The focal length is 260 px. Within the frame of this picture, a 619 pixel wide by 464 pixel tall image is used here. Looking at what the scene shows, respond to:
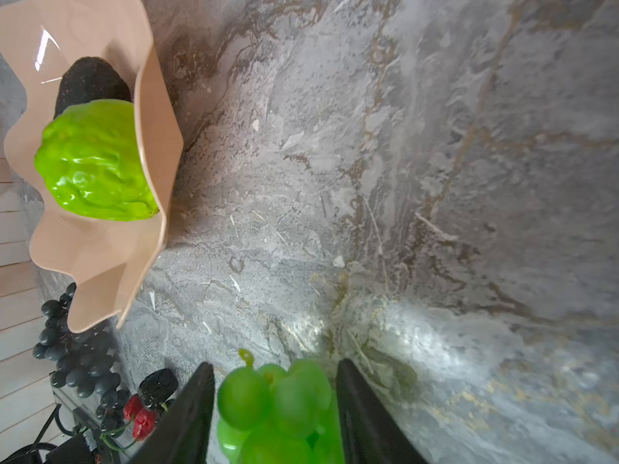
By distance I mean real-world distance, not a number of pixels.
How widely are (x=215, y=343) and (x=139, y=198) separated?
0.118 meters

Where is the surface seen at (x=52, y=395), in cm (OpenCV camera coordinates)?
(-66.4, 39.8, 58.7)

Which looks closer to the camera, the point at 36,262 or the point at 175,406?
the point at 175,406

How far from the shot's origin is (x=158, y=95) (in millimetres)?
110

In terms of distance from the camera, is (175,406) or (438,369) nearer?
(175,406)

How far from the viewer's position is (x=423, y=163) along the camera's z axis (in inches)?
4.38

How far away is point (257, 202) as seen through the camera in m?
0.156

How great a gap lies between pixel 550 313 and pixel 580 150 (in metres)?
0.050

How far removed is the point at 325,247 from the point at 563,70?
100 millimetres

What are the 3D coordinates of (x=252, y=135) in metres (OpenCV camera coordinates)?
(-0.035, -0.054, 0.149)

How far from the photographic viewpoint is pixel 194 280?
20.0cm

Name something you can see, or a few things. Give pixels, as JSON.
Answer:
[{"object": "green grapes", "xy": [278, 398]}]

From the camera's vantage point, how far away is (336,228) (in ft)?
0.439

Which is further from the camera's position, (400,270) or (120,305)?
(120,305)

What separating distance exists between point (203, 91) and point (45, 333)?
314mm

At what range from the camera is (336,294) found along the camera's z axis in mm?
140

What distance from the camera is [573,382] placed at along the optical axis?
102mm

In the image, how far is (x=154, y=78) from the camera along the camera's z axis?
0.349 feet
